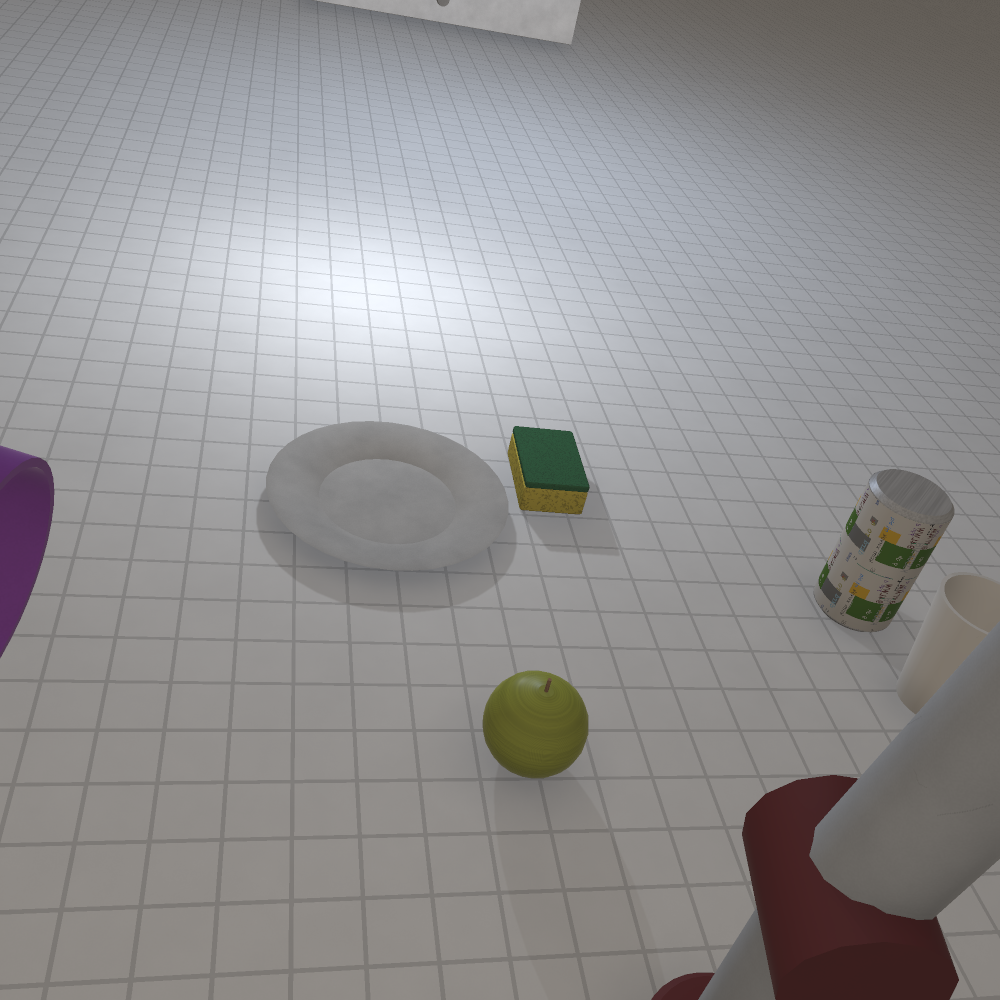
> Let me know the depth of the sponge seen at (547, 470). Roughly is fine.
85 cm
> What is the true 3D distance from the can seen at (882, 549) to the plate seen at (387, 495)? Roughly is fine.
39 cm
> Give the depth of the plate seen at (387, 495) relative to the camera. Roughly is fine.
82 cm
> What distance separates the cup seen at (948, 635) from the camera? Roughly is fine.
70 cm
> Compare point (781, 719) with point (436, 442): which one is closer to the camera?
point (781, 719)
> How far back from the lens is the can seen at (882, 549)? Roughly is fine.
76 cm
> Of point (973, 642) and point (514, 354), which one is farther from the camera?
point (514, 354)
